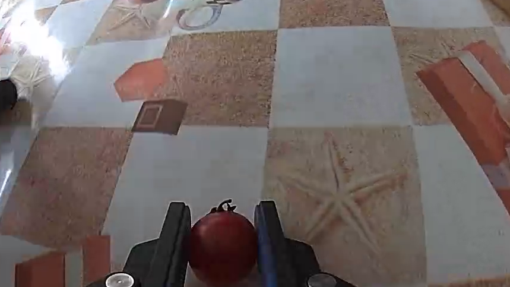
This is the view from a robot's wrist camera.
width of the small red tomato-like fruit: 2.3 centimeters
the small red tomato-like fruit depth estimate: 10.3 centimeters
